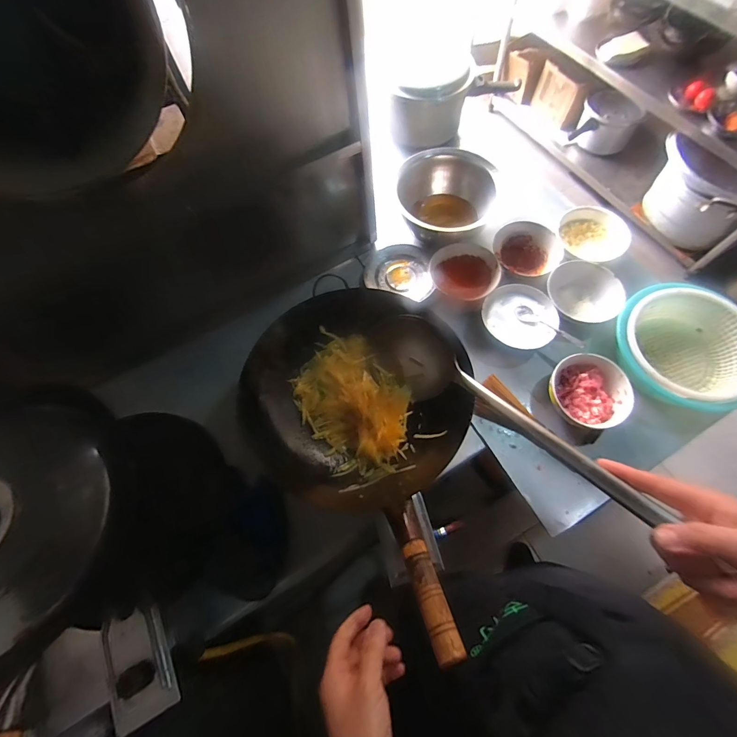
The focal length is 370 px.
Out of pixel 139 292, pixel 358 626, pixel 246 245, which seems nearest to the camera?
pixel 358 626

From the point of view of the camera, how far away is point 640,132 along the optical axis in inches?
54.36

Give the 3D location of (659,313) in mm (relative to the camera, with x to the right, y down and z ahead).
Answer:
(647, -124, 789)

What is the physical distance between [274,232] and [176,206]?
0.20m

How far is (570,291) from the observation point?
833 millimetres

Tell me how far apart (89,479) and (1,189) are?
1.441 ft

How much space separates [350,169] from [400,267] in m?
0.26

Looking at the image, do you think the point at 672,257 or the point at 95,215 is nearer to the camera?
the point at 95,215

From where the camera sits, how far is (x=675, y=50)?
1.16 m

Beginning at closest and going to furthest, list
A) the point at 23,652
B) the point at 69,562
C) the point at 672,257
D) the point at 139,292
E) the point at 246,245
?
the point at 23,652 → the point at 69,562 → the point at 139,292 → the point at 246,245 → the point at 672,257

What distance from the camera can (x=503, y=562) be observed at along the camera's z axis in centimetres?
124.8

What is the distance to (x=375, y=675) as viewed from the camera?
1.219 feet

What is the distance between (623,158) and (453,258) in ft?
4.14

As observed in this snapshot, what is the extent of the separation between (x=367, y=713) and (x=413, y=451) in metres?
0.31

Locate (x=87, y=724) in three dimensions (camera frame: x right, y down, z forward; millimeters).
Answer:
(-499, 633, 722)

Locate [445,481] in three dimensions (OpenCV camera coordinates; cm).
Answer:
(27.2, 38.8, 129.7)

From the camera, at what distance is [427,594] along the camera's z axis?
416 millimetres

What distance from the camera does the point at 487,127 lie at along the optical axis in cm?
188.6

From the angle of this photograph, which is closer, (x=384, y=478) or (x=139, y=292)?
(x=384, y=478)

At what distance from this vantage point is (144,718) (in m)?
0.59

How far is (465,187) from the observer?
0.88 metres

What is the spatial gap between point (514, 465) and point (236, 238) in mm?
759

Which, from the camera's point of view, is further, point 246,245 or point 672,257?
point 672,257
